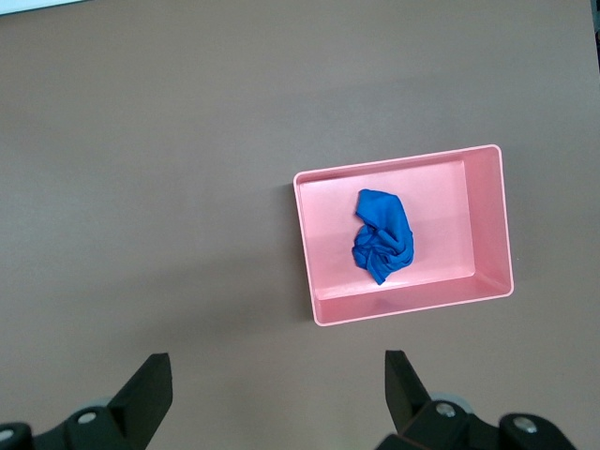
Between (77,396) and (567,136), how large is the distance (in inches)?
39.58

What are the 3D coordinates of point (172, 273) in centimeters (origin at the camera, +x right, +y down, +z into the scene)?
(-23.0, 8.3, 64.4)

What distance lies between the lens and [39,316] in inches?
25.36

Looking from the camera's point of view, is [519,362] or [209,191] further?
[519,362]

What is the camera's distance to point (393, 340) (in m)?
0.669

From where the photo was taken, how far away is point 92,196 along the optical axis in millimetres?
626

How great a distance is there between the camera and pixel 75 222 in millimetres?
630

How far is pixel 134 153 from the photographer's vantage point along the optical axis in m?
0.621

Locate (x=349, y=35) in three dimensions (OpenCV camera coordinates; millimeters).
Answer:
(80, -325, 612)

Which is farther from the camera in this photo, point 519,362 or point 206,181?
point 519,362

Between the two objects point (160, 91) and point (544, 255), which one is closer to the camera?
point (160, 91)

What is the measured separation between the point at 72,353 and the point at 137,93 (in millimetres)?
480

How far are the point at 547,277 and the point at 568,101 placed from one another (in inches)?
12.50

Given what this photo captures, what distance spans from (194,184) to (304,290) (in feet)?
0.883

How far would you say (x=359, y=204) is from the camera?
625mm

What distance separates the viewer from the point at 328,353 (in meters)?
0.668

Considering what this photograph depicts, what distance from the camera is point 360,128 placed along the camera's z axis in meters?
0.628

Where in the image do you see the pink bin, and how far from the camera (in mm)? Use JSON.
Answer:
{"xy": [488, 226], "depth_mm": 601}
